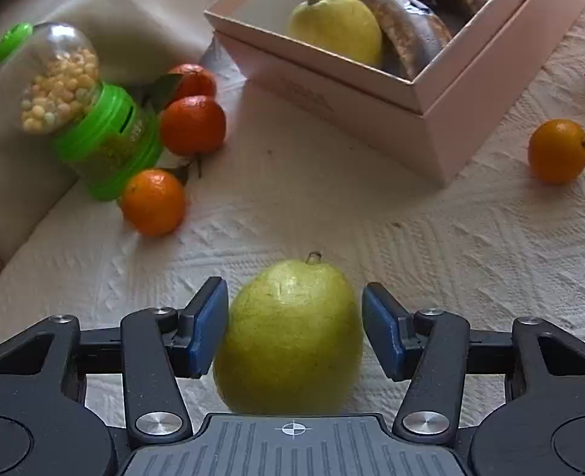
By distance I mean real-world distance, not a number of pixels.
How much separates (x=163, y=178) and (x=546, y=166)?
0.710 ft

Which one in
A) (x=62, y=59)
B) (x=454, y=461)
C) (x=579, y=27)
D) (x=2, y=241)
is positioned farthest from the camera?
(x=2, y=241)

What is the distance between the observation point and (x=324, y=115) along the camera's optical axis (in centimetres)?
26.4

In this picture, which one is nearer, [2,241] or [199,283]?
[199,283]

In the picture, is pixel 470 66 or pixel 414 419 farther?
pixel 470 66

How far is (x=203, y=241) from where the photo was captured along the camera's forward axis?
10.55 inches

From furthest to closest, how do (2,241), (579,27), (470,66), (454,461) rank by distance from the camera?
1. (2,241)
2. (579,27)
3. (470,66)
4. (454,461)

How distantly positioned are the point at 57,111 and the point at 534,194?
30.0 cm

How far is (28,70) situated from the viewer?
10.36 inches

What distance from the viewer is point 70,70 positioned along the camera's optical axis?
0.905 ft

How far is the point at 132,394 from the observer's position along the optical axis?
7.2 centimetres

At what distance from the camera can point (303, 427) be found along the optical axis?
0.211 feet

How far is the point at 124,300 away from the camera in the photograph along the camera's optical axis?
10.77 inches

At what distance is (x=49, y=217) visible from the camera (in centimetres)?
37.0

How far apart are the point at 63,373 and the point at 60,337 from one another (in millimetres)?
15

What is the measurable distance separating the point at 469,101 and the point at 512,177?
4.3 centimetres

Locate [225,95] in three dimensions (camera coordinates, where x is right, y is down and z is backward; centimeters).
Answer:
(-5.3, -11.1, -34.0)

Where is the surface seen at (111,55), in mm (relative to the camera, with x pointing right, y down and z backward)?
(-146, -143, -321)

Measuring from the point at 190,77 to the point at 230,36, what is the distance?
46 millimetres

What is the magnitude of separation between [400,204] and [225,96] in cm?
18.4

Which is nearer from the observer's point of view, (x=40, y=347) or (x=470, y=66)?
(x=40, y=347)

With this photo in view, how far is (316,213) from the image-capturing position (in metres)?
0.242

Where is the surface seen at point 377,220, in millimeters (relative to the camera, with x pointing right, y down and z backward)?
(42, -8, -222)
